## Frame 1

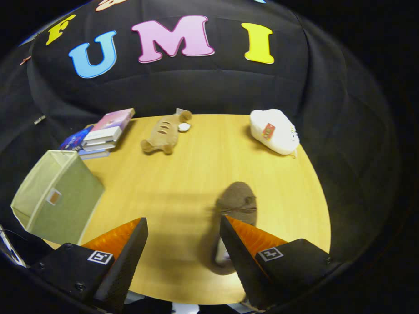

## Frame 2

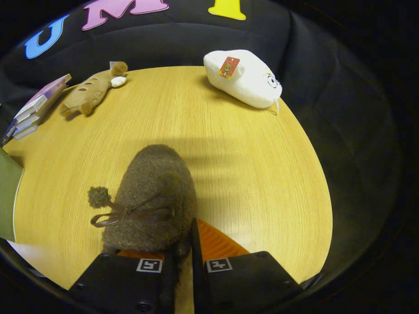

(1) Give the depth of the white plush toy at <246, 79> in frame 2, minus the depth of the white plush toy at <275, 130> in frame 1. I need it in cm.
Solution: -16.6 centimetres.
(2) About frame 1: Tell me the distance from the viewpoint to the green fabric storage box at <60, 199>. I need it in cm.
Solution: Approx. 19.6 centimetres.
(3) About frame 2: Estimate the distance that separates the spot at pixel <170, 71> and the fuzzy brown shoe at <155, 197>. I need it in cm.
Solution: Approx. 48.6 centimetres.
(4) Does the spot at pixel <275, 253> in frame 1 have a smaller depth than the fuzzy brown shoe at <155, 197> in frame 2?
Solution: Yes.
